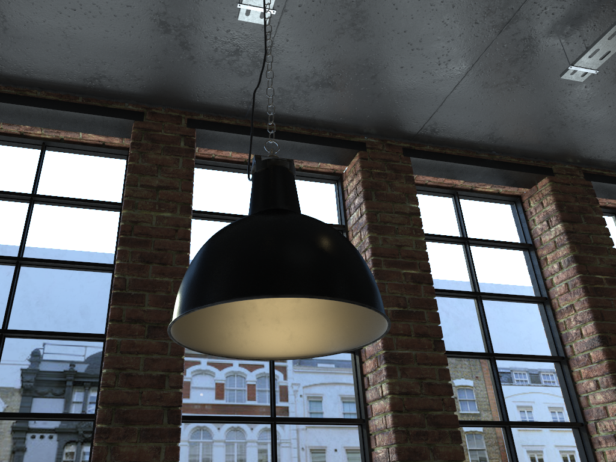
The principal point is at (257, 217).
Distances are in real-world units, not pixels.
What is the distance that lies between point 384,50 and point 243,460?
1.94 m

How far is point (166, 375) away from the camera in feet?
7.00

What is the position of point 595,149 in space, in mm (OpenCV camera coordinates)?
(2004, -403, 3149)

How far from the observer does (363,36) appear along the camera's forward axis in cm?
235

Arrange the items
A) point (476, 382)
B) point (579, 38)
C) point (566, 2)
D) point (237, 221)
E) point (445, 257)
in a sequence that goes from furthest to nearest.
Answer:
point (445, 257) → point (476, 382) → point (579, 38) → point (566, 2) → point (237, 221)

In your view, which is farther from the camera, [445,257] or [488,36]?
[445,257]

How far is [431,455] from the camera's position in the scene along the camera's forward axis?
2.23m

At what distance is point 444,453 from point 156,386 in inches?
49.0

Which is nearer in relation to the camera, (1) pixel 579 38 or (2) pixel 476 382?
(1) pixel 579 38

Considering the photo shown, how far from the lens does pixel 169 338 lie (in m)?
2.19

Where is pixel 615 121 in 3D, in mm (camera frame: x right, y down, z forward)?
(1968, -529, 2916)

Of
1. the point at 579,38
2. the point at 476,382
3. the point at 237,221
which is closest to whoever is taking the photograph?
the point at 237,221

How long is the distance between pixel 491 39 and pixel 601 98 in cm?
84

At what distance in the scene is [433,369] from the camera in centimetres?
241

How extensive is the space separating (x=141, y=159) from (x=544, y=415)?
244 cm

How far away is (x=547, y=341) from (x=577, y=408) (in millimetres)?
366

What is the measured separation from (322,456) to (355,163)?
1507 mm

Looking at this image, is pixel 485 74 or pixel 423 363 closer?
pixel 423 363

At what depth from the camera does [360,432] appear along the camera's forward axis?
2.49 meters

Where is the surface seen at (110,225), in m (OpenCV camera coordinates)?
(-0.74, 0.04, 2.68)

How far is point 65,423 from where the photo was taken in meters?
2.22

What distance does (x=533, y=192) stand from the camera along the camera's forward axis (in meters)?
3.27

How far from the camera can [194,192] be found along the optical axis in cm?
288
